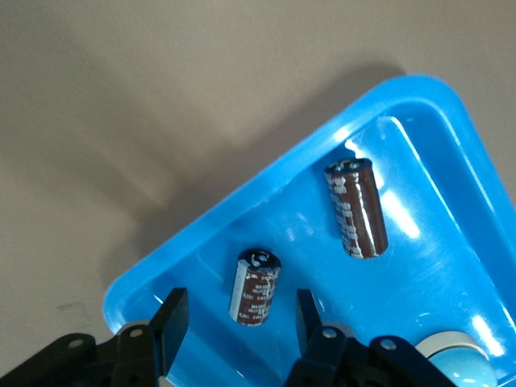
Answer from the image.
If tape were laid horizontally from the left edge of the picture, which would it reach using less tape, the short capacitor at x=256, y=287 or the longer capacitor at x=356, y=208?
the short capacitor
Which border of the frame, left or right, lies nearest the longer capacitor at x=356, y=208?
right
